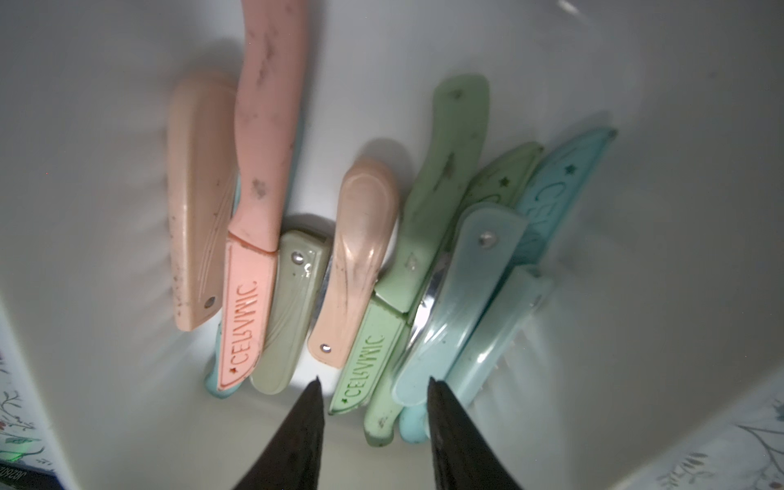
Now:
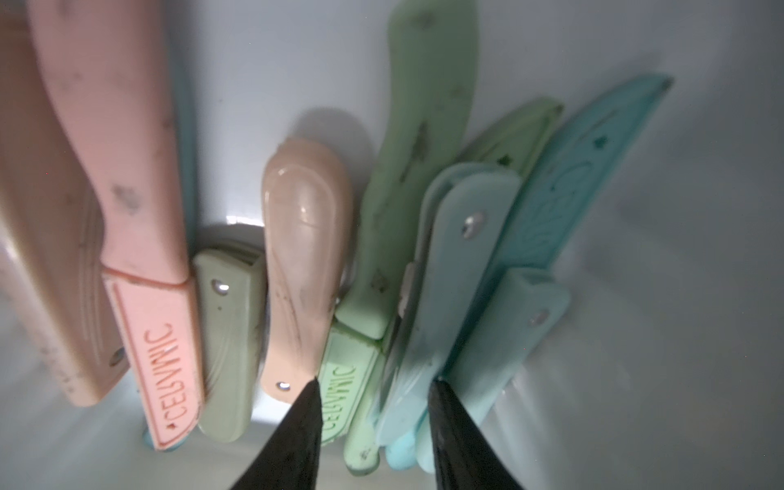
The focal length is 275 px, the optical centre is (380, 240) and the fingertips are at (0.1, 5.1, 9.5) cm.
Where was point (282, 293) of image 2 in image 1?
[341, 265]
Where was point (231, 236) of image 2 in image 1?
[305, 222]
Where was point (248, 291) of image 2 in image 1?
[318, 262]
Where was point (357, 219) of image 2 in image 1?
[401, 214]
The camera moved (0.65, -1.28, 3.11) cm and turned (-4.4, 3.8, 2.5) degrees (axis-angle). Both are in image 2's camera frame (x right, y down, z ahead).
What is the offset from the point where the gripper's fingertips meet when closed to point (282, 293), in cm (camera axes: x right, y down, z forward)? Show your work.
Same point in image 1: (341, 265)
Lens distortion: small
Corrected for the turn = (341, 265) rotated by (4.4, -3.8, -2.5) degrees = (323, 246)
Parallax in y = 246 − 293 = -47 px
Pixels from centre = 246 − 240 = 6 px
Depth = (focal length × move down − pixels from centre × move ahead) / parallax = (275 × (-1.28) − 6 × 3.11) / (-47) = (-352 − 18.66) / (-47) = -370.66 / (-47) = 7.9 cm
Right of the camera = (x − centre x) × depth / focal length = (282 − 380) × 7.9 / 275 = -2.8 cm
Down from the camera = (y − centre y) × depth / focal length = (293 − 240) × 7.9 / 275 = 1.5 cm
From the fingertips = (right, down, depth) − fingertips = (-2.8, 1.5, 7.9) − (0.1, 5.1, 9.5) = (-2.9, -3.6, -1.6) cm
Between the fingers? no
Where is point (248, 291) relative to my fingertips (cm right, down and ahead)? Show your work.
Same point in image 1: (318, 262)
Lens distortion: small
Corrected for the turn = (318, 262) rotated by (4.4, -3.8, -2.5) degrees = (299, 244)
Parallax in x = 299 − 248 = 51 px
Pixels from centre = 299 − 380 = -81 px
Depth = (focal length × move right − pixels from centre × move ahead) / parallax = (275 × 0.65 − (-81) × 3.11) / 51 = (178.75 − (-251.91)) / 51 = 430.66 / 51 = 8.4 cm
Right of the camera = (x − centre x) × depth / focal length = (248 − 380) × 8.4 / 275 = -4.0 cm
Down from the camera = (y − centre y) × depth / focal length = (291 − 240) × 8.4 / 275 = 1.6 cm
From the fingertips = (right, down, depth) − fingertips = (-4.0, 1.6, 8.4) − (0.1, 5.1, 9.5) = (-4.1, -3.5, -1.1) cm
Between the fingers? no
